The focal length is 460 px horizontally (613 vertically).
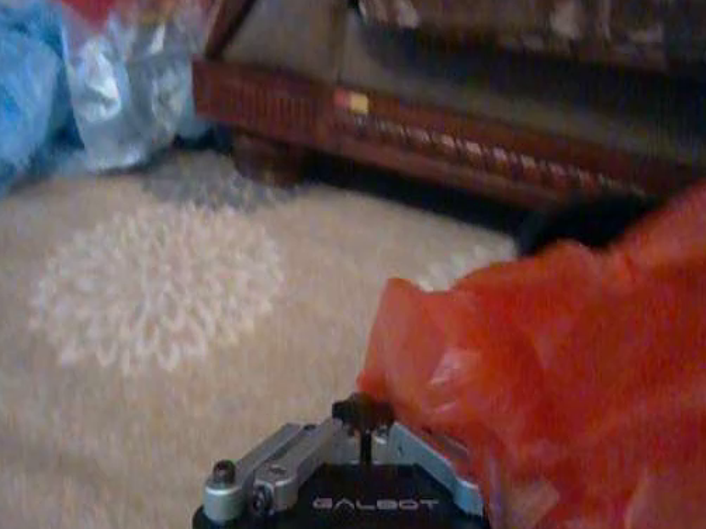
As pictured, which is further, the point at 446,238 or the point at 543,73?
the point at 446,238

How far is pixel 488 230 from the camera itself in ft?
2.675

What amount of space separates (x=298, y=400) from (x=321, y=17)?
44.4 cm

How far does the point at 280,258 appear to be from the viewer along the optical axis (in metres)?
0.685

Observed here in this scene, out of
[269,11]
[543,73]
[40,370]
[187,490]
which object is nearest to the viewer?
[187,490]

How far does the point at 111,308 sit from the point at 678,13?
2.305 feet

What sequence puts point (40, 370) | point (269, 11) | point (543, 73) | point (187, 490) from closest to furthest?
point (187, 490) < point (40, 370) < point (543, 73) < point (269, 11)

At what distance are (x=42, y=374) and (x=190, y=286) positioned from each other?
0.189m

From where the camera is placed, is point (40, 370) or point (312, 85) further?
point (312, 85)

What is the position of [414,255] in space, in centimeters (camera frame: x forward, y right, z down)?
(72.9, 9.6, -1.1)

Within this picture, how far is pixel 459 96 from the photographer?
0.689m

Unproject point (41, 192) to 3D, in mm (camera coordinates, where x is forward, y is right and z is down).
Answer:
(750, -526, -92)

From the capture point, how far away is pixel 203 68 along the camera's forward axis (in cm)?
79.3

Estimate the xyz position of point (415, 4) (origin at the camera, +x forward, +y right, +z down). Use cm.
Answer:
(58.7, 7.9, -24.9)

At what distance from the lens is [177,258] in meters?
0.658

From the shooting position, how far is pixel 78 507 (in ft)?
1.259

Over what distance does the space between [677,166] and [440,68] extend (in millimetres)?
334

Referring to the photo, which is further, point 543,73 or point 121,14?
point 121,14

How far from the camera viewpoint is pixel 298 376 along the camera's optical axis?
1.708 ft

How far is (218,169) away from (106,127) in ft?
0.659

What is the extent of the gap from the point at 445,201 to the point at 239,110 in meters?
0.398

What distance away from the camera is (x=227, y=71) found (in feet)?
2.565

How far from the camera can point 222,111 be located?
0.805m
